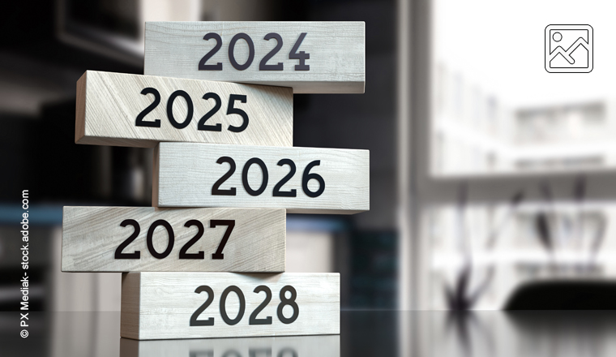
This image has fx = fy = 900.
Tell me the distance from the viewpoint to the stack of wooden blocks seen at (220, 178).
About 30.4 cm from the camera.
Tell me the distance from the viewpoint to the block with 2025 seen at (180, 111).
About 30.4 cm from the camera.
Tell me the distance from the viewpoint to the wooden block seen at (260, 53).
About 31.6 cm from the camera.
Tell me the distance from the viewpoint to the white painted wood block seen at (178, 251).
About 29.7 cm from the camera.
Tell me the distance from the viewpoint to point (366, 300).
About 45.9 cm from the camera.
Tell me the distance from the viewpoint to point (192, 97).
About 30.5 cm from the camera.
